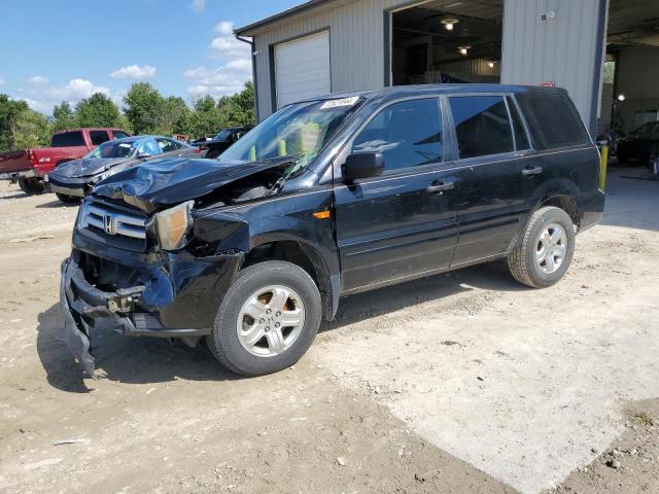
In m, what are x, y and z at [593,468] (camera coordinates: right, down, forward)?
(1.29, 1.09, 2.60)

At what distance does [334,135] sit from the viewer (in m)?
3.90

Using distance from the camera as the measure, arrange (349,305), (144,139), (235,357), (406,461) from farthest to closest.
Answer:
(144,139)
(349,305)
(235,357)
(406,461)

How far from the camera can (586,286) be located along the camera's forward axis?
535 centimetres

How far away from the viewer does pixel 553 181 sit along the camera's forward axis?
5066 mm

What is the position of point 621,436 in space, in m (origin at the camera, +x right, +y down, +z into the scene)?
(1.57, 1.02, 2.85)

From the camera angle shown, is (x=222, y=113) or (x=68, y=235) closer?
(x=68, y=235)

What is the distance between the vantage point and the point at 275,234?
3.48m

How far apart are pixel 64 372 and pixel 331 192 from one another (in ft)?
7.53

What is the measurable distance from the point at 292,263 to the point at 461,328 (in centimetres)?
159

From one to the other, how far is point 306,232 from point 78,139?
1566cm

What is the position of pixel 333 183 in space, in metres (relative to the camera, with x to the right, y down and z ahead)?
(0.03, -0.45, 3.78)

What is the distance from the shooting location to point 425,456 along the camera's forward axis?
272 centimetres

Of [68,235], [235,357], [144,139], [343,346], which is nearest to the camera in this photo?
[235,357]

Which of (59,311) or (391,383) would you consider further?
(59,311)

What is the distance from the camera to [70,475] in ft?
8.65

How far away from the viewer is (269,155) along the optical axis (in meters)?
4.20

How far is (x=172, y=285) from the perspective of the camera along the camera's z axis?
323cm

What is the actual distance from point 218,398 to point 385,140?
225 centimetres

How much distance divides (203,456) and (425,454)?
116 cm

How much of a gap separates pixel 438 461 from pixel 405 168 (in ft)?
7.34

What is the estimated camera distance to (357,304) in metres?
5.02

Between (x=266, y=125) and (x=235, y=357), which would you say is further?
(x=266, y=125)
